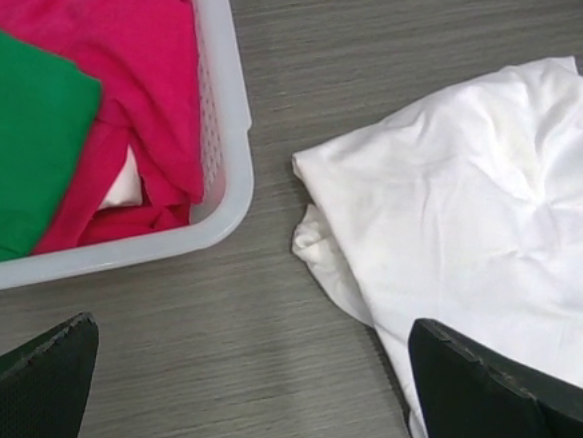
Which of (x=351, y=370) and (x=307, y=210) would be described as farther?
(x=307, y=210)

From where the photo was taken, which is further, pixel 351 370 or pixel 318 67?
pixel 318 67

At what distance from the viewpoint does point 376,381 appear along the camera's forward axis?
0.353 m

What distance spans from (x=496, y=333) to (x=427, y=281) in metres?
0.057

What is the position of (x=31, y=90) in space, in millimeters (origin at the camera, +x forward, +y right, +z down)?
(274, -137, -68)

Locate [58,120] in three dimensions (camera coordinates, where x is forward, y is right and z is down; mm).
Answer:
(280, -126, -53)

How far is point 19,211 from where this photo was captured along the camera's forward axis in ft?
0.924

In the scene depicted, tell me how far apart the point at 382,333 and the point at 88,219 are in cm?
19.6

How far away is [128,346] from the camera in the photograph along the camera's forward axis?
1.141 feet

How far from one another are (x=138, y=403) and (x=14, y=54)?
0.223m

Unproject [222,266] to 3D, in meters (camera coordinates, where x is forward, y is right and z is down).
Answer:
(0.367, -0.049, 0.034)

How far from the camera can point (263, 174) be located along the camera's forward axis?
38.9 cm

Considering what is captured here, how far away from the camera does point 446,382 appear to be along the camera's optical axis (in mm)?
120

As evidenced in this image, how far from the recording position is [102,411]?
33.5 cm

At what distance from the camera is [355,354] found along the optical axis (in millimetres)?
357

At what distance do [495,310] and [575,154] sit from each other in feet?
0.413

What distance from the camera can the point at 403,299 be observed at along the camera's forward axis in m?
0.334

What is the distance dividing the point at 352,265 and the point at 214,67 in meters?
0.144

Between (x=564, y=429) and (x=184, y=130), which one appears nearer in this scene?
(x=564, y=429)

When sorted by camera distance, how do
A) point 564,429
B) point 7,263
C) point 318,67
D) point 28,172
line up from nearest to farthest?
point 564,429, point 7,263, point 28,172, point 318,67

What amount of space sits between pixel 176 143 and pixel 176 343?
13.5 centimetres

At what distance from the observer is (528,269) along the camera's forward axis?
0.344 metres

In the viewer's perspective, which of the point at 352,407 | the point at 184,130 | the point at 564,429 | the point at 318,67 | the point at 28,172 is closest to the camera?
the point at 564,429
